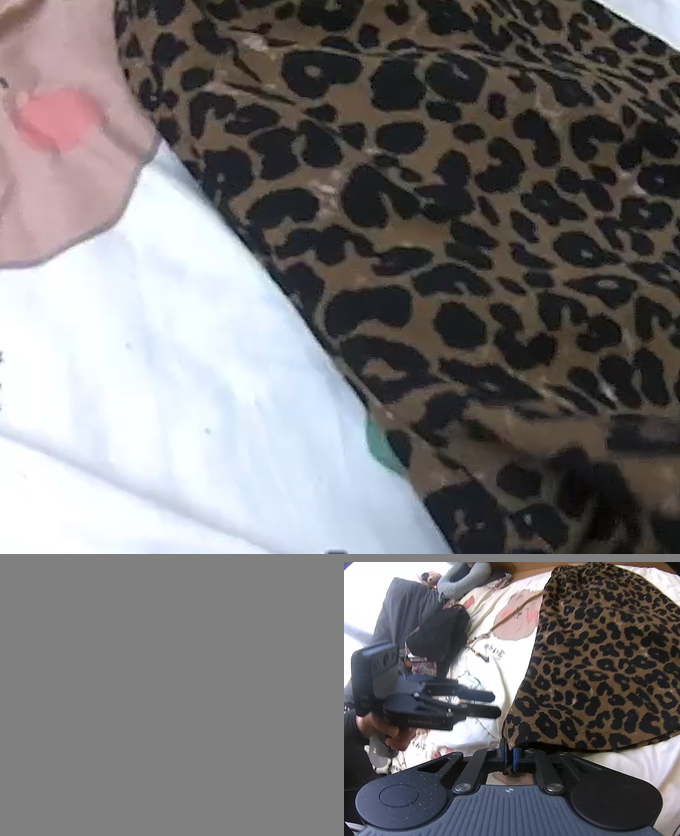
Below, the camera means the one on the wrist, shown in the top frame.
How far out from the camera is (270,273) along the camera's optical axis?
0.239 m

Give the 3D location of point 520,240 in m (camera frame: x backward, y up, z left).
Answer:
(-0.262, 0.015, -0.067)

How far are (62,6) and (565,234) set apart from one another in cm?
26.1

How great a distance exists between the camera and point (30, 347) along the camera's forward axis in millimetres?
219

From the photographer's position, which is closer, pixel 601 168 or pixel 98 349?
pixel 98 349

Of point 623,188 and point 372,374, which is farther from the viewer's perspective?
point 623,188

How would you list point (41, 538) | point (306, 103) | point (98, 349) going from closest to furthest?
point (41, 538) → point (98, 349) → point (306, 103)

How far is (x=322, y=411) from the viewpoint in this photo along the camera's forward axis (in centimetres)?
22.5

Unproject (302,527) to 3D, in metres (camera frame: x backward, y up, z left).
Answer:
(-0.201, -0.074, 0.012)

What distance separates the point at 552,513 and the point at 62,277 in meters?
0.178

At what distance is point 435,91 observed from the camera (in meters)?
0.283

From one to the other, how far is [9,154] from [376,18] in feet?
0.561

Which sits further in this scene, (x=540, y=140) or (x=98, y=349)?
(x=540, y=140)

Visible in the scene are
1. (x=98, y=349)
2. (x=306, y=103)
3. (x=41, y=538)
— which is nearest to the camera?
(x=41, y=538)

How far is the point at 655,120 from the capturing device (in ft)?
1.011

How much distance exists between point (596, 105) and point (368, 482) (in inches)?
7.69

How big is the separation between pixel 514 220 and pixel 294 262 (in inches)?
3.61

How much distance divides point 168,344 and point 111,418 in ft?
0.105

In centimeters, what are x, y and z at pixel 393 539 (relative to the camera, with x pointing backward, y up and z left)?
(-20.2, -7.8, -1.5)

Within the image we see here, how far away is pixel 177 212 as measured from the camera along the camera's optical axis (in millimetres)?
257

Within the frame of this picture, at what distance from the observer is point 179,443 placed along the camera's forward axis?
21.0 centimetres

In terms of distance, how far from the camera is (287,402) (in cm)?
22.5

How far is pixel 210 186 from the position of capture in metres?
0.252
